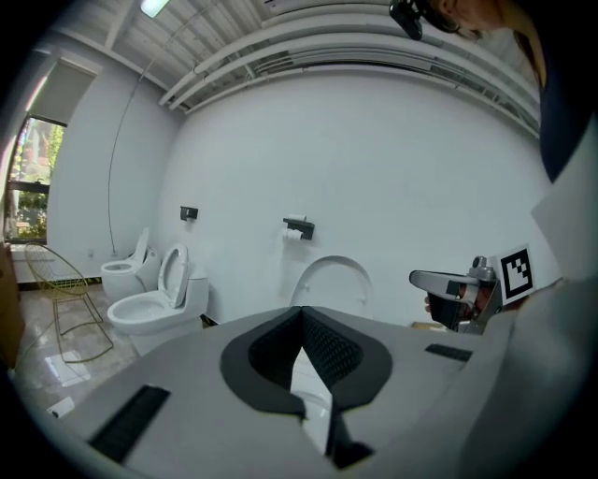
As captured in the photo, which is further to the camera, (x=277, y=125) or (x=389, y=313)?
(x=277, y=125)

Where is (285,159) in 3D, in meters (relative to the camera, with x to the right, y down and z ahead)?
(-0.094, -0.550, 0.908)

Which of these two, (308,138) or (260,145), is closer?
(308,138)

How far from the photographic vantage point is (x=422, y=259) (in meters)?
0.65

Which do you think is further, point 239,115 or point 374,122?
point 239,115

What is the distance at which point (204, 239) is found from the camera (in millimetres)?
1134

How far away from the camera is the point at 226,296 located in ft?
3.43

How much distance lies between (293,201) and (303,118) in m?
0.67

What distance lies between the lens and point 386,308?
2.303ft

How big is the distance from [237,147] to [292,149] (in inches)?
21.09

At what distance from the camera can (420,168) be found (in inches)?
25.59

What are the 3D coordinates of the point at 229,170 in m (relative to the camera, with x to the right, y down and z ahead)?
(-0.589, -0.574, 1.062)

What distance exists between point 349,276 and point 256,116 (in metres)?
1.45

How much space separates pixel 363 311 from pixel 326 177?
75.5 cm

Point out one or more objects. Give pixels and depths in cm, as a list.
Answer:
- raised lid (330, 283): 60.4 cm

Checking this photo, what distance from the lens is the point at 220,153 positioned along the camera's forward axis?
111.1cm

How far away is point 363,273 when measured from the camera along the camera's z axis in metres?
0.57

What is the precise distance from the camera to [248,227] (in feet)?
3.23
